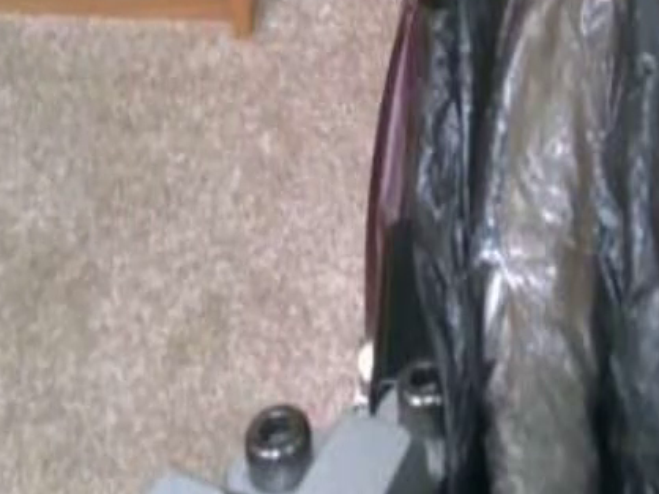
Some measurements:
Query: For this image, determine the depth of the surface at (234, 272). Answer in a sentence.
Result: The camera is 50.2 centimeters from the surface at (234, 272).
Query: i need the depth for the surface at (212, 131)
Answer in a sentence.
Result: That's 56.2 centimeters.
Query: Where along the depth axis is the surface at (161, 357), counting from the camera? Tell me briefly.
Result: About 47.5 centimeters.
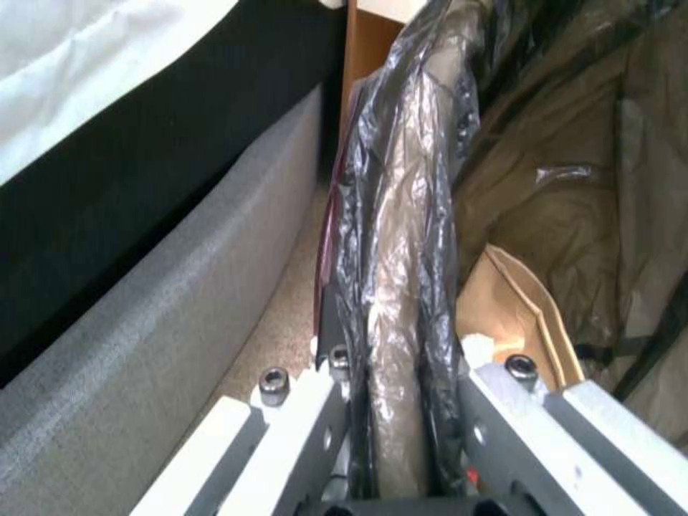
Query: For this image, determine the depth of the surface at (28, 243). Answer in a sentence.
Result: The camera is 21.7 centimeters from the surface at (28, 243).
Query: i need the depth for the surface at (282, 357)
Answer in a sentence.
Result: That's 49.1 centimeters.
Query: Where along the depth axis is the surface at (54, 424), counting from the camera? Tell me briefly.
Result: About 24.4 centimeters.
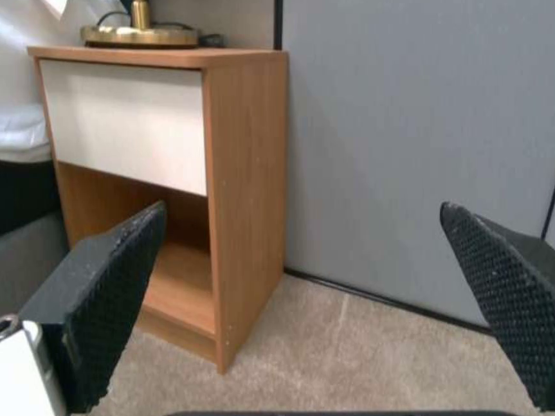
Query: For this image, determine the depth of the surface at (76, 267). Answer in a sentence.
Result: The camera is 8.5 centimeters from the surface at (76, 267).
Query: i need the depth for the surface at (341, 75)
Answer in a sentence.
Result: That's 67.3 centimeters.
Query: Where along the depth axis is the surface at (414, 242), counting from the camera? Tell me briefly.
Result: About 71.7 centimeters.
